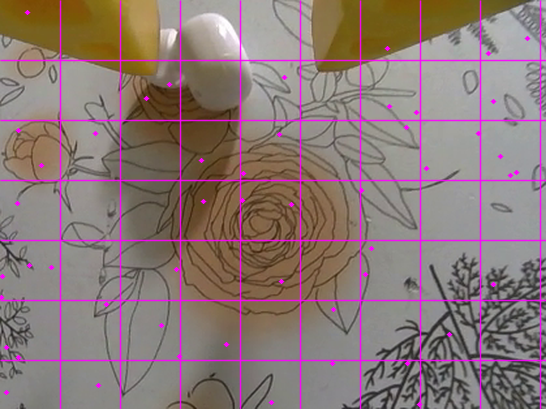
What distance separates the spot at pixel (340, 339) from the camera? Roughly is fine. 4 inches
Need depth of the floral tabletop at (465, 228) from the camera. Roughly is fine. 4 inches
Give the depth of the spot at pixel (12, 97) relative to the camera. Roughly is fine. 5 inches
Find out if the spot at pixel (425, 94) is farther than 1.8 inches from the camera yep
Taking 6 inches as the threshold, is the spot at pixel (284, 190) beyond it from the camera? nope
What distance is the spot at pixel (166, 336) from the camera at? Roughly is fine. 4 inches
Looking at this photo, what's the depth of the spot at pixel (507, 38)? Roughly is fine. 5 inches
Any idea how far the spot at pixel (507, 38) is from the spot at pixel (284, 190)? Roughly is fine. 2 inches
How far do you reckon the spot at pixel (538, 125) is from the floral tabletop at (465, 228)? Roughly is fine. 1 inch
